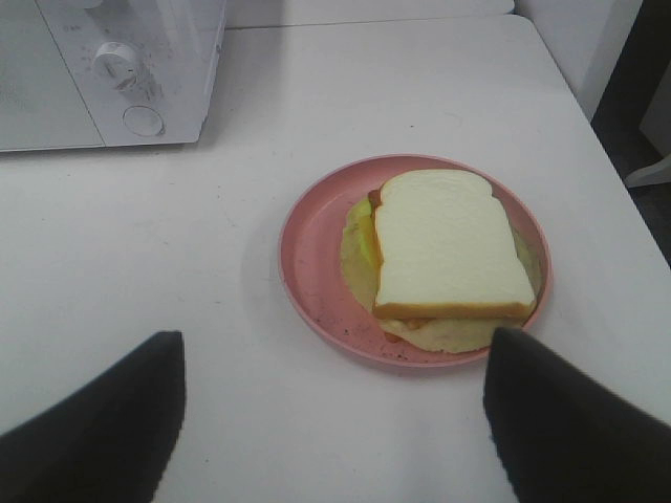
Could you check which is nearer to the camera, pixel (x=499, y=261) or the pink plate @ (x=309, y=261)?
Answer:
pixel (x=499, y=261)
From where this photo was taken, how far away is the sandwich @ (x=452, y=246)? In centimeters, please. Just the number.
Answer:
38.7
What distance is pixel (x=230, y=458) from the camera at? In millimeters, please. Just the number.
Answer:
342
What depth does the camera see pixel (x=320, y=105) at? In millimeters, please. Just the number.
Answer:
580
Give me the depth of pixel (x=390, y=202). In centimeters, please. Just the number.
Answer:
41.7
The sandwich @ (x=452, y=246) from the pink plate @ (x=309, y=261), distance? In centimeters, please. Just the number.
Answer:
12.0
